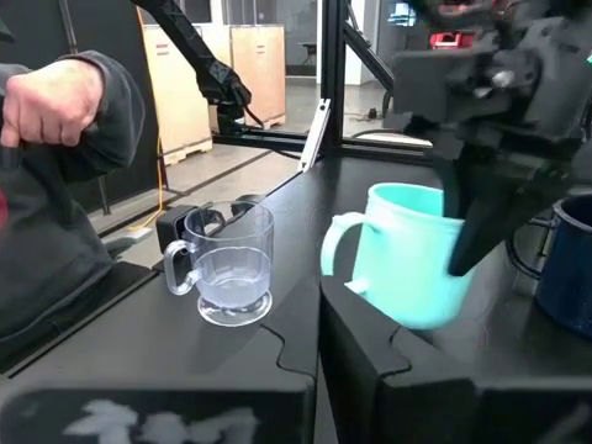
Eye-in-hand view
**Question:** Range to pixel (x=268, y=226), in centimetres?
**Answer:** 33 centimetres.

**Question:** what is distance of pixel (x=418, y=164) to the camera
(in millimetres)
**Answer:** I'd say 713 millimetres.

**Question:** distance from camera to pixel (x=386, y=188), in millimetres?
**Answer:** Around 320 millimetres.

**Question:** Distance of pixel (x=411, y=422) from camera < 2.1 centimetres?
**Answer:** no

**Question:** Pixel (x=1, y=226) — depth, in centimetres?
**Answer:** 61 centimetres from the camera.

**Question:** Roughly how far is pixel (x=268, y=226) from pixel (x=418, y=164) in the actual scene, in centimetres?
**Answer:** Around 46 centimetres.

